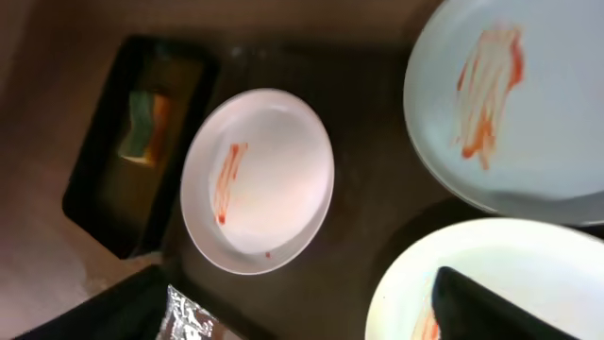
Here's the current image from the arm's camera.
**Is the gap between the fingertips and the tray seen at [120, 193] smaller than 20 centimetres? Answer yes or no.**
no

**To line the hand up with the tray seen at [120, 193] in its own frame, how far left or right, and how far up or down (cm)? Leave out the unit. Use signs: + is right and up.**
[-26.2, -14.4]

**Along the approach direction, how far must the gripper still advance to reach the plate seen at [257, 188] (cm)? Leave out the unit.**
22.2

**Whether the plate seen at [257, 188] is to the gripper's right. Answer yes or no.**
no

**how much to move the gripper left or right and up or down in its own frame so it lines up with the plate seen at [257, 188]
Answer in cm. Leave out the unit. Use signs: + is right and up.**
[-4.7, -8.7]

